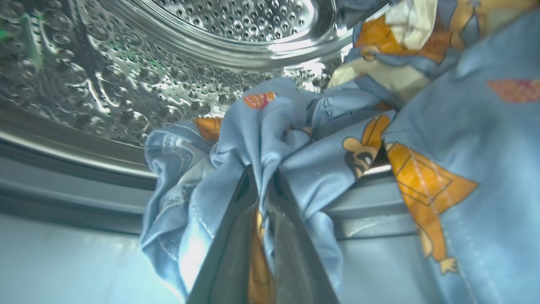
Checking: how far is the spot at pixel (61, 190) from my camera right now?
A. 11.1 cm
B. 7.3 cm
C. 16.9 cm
A
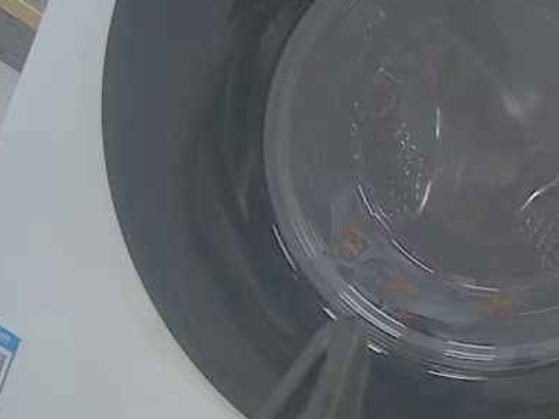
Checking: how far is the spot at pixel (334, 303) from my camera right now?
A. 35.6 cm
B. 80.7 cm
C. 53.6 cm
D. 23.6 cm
C
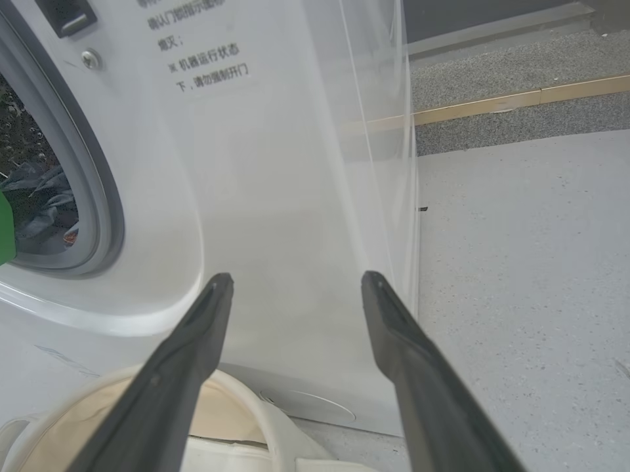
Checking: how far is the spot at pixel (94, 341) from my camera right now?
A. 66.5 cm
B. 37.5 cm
B
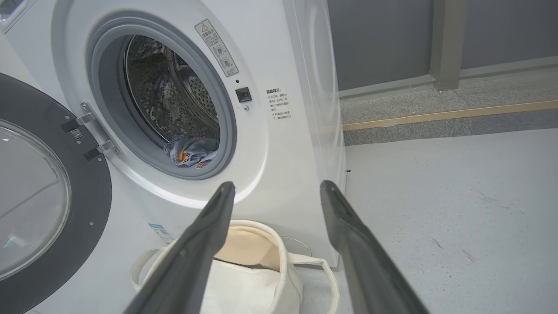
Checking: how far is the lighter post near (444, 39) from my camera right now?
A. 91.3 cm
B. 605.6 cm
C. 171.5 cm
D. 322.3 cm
A
